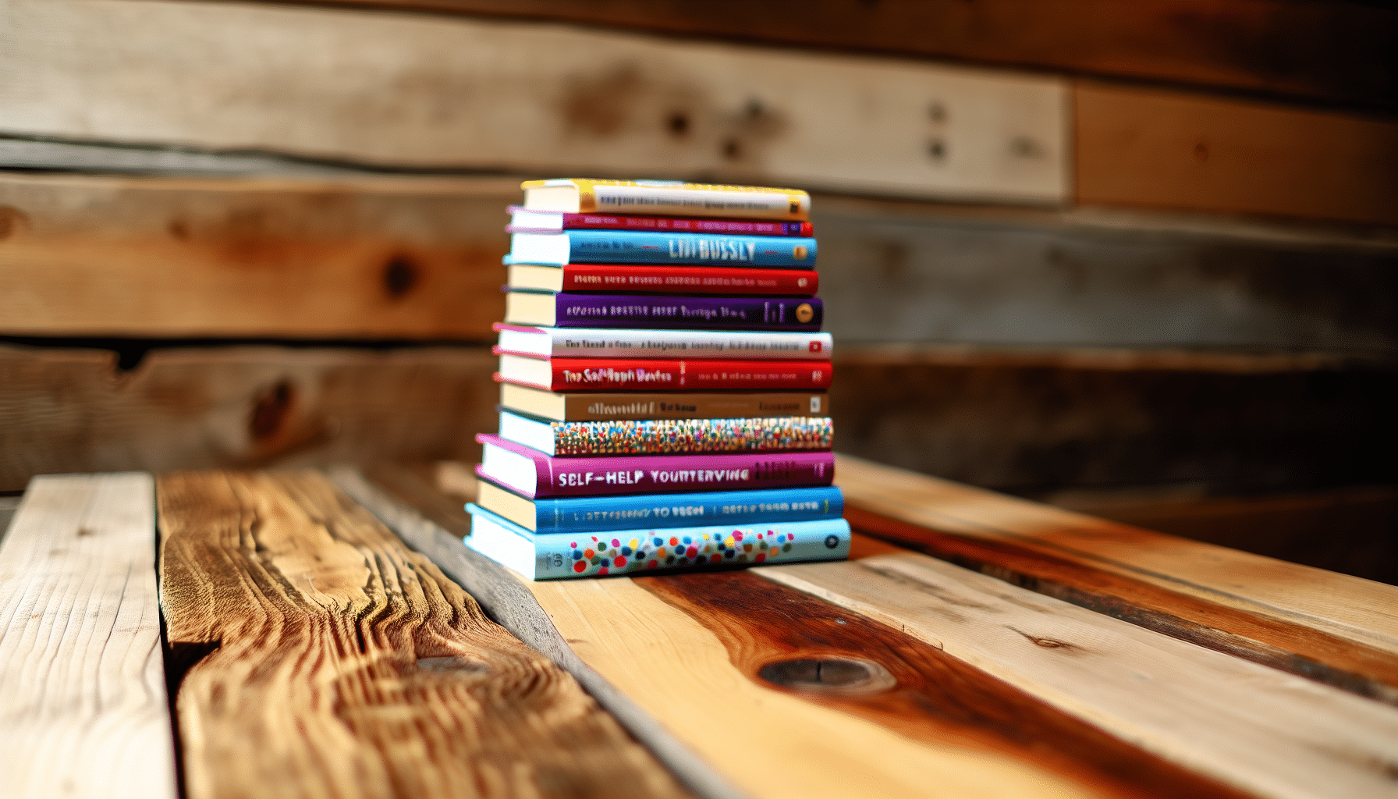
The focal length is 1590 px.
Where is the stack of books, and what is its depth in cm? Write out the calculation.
Pixel: (660, 384)
Endpoints: (644, 571), (677, 185)
Apparent span = √((677 - 644)² + (571 - 185)²) = 387 px
Physical span ≈ 24.8 cm
Depth = focal length × physical span / apparent span = 1590 × 24.8 / 387 = 101.9 cm
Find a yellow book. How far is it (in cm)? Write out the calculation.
Pixel: (665, 197)
Endpoints: (520, 186), (808, 203)
Apparent span = √((808 - 520)² + (203 - 186)²) = 289 px
Physical span ≈ 18.4 cm
Depth = focal length × physical span / apparent span = 1590 × 18.4 / 289 = 101.2 cm
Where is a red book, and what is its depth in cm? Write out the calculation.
Pixel: (660, 375)
Endpoints: (498, 372), (831, 375)
Apparent span = √((831 - 498)² + (375 - 372)²) = 333 px
Physical span ≈ 21.2 cm
Depth = focal length × physical span / apparent span = 1590 × 21.2 / 333 = 101.2 cm
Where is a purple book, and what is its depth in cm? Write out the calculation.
Pixel: (646, 470)
Endpoints: (476, 467), (833, 474)
Apparent span = √((833 - 476)² + (474 - 467)²) = 357 px
Physical span ≈ 22.8 cm
Depth = focal length × physical span / apparent span = 1590 × 22.8 / 357 = 101.5 cm
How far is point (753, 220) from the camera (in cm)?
103.6
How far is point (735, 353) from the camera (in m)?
1.03
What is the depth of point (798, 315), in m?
1.05
